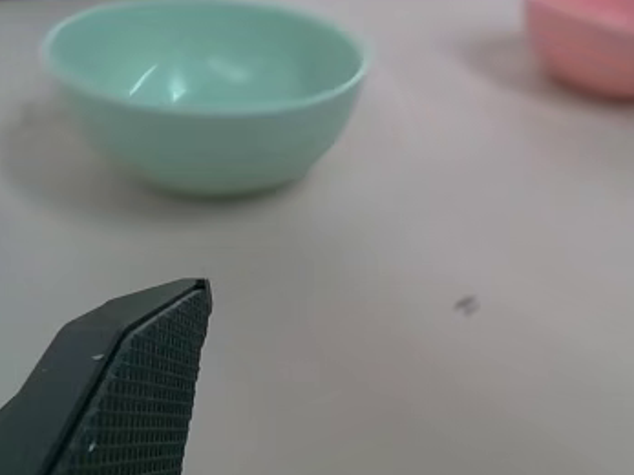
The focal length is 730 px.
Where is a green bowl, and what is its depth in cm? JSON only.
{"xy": [205, 92], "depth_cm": 36.6}
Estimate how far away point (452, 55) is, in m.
0.495
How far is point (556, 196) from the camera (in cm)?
34.8
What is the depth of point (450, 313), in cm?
26.5
